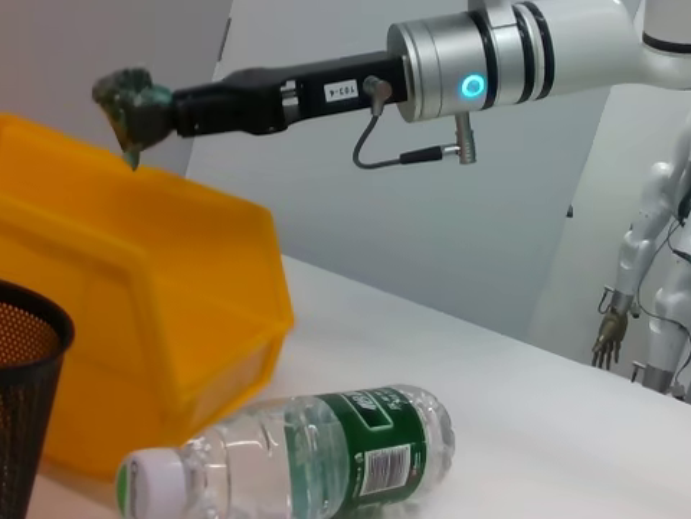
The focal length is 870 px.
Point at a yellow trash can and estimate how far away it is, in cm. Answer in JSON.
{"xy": [159, 332], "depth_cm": 38.7}
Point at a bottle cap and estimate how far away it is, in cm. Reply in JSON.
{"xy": [151, 490], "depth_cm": 36.2}
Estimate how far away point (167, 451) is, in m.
0.38
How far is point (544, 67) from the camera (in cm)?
53.5
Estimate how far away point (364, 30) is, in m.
0.87
